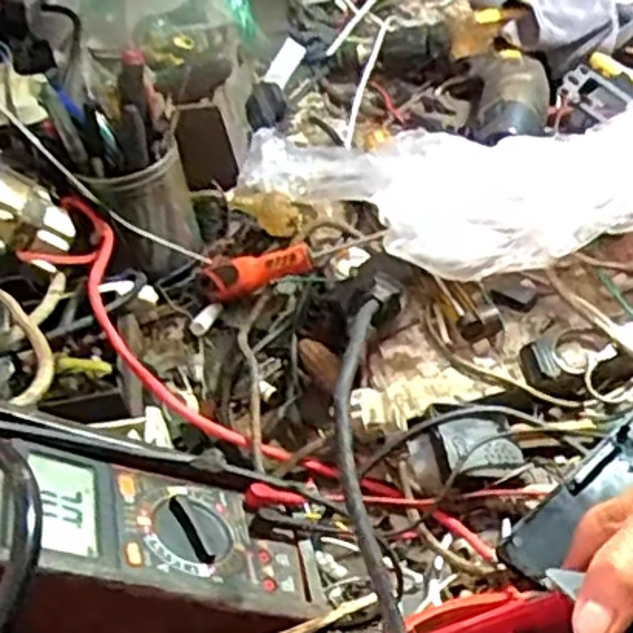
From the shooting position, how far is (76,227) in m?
0.650

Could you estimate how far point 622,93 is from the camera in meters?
0.692

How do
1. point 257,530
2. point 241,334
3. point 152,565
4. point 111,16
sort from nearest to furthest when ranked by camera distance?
point 152,565 < point 257,530 < point 241,334 < point 111,16

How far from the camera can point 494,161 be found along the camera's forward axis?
0.586 m

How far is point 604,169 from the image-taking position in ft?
1.903

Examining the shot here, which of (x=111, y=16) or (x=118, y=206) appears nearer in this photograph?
(x=118, y=206)

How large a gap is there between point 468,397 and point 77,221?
0.305 meters

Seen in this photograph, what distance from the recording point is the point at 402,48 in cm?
79.4

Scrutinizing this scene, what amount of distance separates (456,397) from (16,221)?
32.2 cm

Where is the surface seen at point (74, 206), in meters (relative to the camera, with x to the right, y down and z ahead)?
(-0.169, -0.074, 0.653)

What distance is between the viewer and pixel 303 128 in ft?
2.592

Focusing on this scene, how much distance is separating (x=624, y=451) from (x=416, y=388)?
142 mm

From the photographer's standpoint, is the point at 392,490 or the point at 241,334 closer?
the point at 392,490

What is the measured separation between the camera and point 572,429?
0.557 m

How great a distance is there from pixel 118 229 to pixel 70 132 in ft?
0.230

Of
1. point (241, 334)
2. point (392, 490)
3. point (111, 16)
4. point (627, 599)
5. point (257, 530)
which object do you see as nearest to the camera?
point (627, 599)

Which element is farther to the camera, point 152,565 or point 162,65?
point 162,65

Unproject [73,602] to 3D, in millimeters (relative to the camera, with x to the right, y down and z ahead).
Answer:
(-109, 129, 386)

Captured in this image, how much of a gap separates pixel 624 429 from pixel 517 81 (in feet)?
0.976

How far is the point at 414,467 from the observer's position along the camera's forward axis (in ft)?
1.774

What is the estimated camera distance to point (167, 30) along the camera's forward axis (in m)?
0.791

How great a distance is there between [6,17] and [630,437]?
567 millimetres

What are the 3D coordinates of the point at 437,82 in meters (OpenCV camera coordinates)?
(0.107, -0.198, 0.780)
